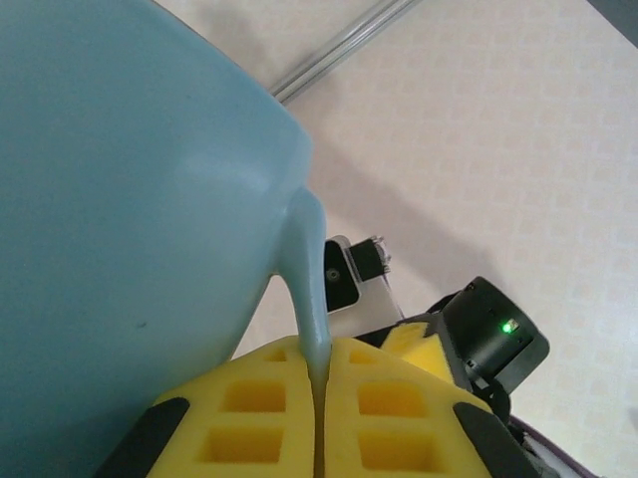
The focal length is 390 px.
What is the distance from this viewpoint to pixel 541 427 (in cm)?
62.0

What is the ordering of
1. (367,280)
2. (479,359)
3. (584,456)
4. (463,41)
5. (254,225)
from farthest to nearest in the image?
(463,41) > (584,456) > (479,359) > (367,280) > (254,225)

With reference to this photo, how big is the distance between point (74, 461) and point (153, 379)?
17mm

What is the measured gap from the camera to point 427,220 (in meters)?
0.699

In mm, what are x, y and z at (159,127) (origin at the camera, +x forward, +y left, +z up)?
(65, 27, 18)

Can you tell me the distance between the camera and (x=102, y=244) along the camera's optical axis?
61 millimetres

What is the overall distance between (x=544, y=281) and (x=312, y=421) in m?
0.701

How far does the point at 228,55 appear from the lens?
0.627 metres

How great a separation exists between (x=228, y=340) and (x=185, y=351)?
0.010m

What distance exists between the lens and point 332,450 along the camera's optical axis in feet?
0.172

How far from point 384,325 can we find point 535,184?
0.565 m

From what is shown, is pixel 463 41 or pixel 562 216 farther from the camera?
pixel 463 41

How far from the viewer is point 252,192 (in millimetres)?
78

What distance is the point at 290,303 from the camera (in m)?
0.731

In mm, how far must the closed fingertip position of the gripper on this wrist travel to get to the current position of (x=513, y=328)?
218

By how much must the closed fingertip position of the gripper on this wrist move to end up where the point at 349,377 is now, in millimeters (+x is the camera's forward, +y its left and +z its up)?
(-24, -5, 4)

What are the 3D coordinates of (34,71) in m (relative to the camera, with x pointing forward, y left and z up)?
(0.055, 0.040, 0.024)

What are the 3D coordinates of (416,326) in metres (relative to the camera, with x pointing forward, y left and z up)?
(0.186, -0.047, -0.042)

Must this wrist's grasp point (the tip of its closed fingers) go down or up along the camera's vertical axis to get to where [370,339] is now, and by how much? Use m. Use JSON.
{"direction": "down", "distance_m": 0.028}

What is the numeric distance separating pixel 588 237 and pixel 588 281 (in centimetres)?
7.3

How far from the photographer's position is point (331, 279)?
0.234m

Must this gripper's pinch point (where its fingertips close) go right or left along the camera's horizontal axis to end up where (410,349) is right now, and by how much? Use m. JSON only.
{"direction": "right", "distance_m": 0.036}

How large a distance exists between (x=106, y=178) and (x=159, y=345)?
0.098 ft

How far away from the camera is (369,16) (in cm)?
73.3

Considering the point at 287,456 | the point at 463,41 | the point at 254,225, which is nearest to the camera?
the point at 287,456

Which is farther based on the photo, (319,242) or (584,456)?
(584,456)

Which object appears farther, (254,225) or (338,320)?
(338,320)
